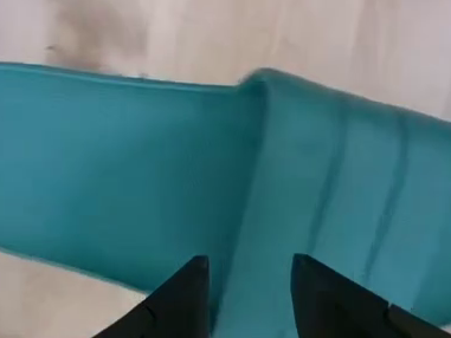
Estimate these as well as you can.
tool tip to the teal slide at (x=105, y=175) along axis = 4.7cm.
wrist image vertical delta from the gripper's centerline to the teal slide at (x=105, y=175) = 1.6cm up.
the teal slide at (x=105, y=175) horizontal side vs hand = Left.
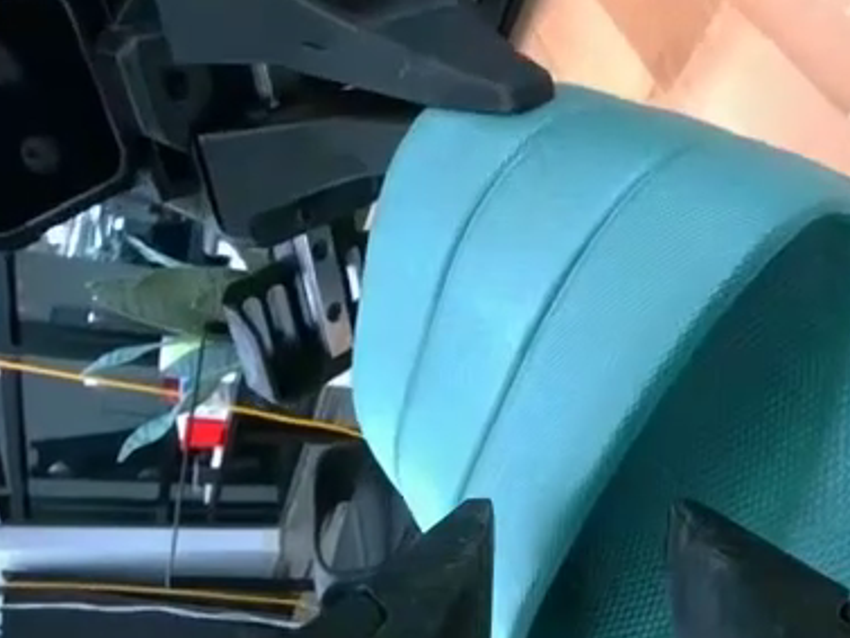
wrist image vertical delta from the gripper's centerline to the teal slide at (x=670, y=325) = 3.3cm up.
